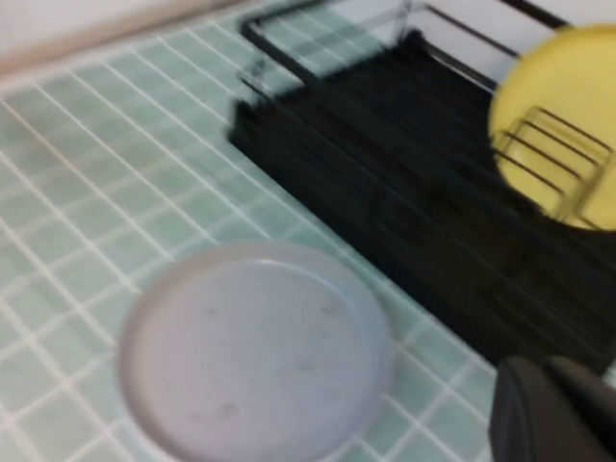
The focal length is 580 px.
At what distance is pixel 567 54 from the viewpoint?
0.515 m

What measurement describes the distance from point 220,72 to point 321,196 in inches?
9.02

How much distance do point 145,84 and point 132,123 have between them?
6.7 centimetres

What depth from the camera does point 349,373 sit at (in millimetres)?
430

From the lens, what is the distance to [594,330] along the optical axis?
0.465 meters

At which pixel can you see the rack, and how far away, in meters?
(404, 213), 0.518 meters

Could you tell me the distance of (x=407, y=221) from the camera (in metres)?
0.511

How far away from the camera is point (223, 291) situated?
0.463 meters

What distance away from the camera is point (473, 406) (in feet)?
1.421

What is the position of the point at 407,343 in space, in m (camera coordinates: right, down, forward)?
(0.085, 0.083, 0.460)

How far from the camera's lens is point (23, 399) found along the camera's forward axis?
392 mm

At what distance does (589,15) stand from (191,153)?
0.421 m

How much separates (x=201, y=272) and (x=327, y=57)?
0.353m

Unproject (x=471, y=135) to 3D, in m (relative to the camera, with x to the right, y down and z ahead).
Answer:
(0.181, -0.109, 0.619)

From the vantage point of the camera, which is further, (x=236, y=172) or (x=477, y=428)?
(x=236, y=172)

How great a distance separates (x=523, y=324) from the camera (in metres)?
0.456

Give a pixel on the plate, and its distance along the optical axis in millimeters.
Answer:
(255, 347), 435 millimeters

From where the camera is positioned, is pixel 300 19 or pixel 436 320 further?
pixel 300 19
